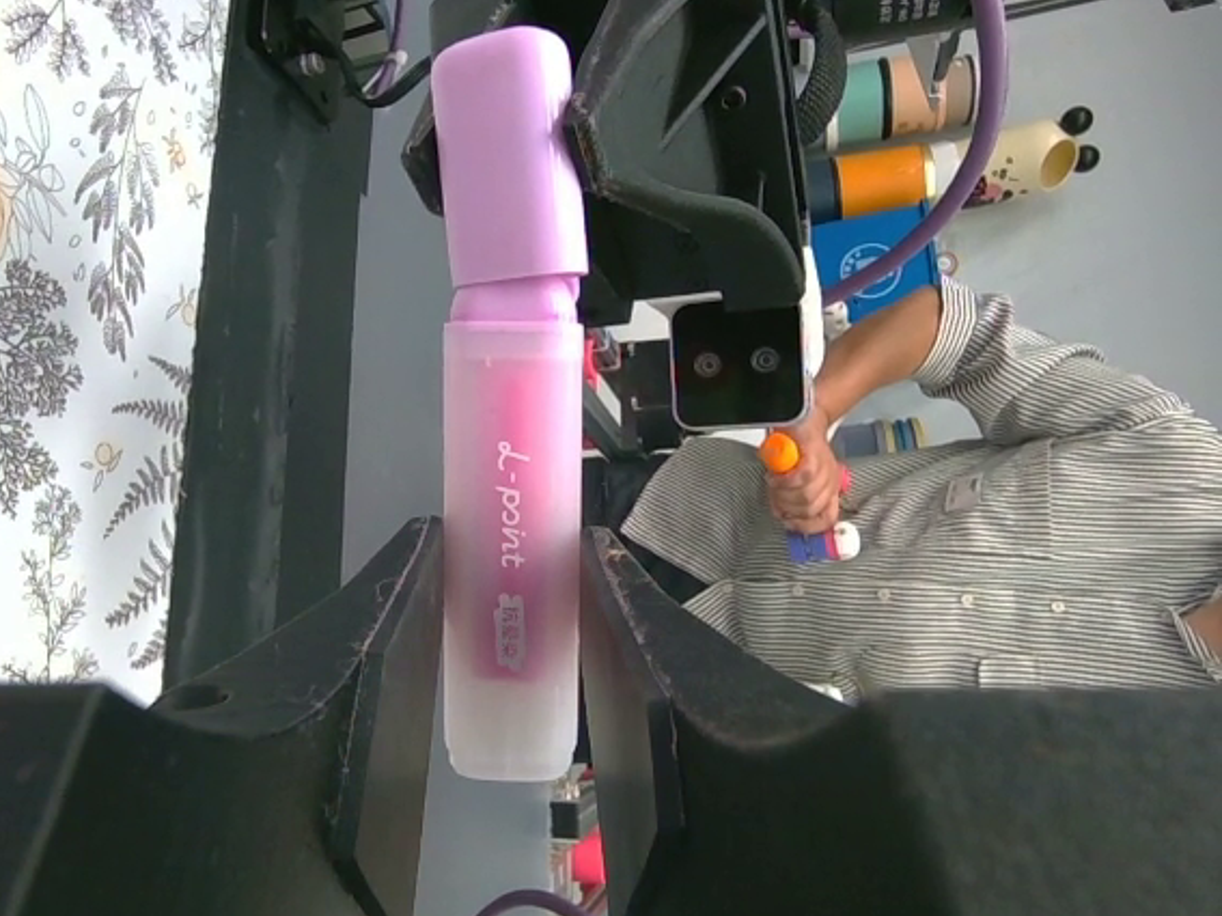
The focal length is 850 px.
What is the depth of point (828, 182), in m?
2.529
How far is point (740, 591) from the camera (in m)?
1.057
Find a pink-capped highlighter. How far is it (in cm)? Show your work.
Pixel: (501, 85)
Edge pixels: (506, 29), (521, 781)
Size in pixels = sqrt((521 - 506)^2 + (781 - 29)^2) = 752 px
Actual size: about 12.5 cm
Depth = focal length * actual size / size in pixels = 850 * 12.5 / 752 = 14.1 cm
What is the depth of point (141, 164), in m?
0.314
